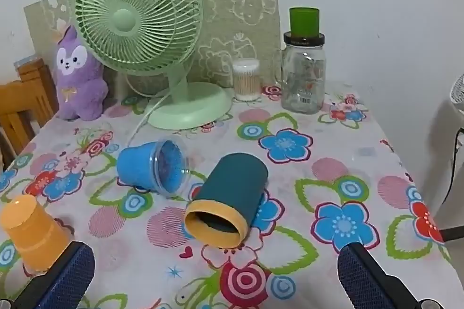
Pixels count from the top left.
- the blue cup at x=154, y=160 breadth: 0.064m
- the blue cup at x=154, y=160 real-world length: 0.098m
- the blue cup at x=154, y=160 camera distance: 0.347m
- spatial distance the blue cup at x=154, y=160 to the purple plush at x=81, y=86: 0.346m
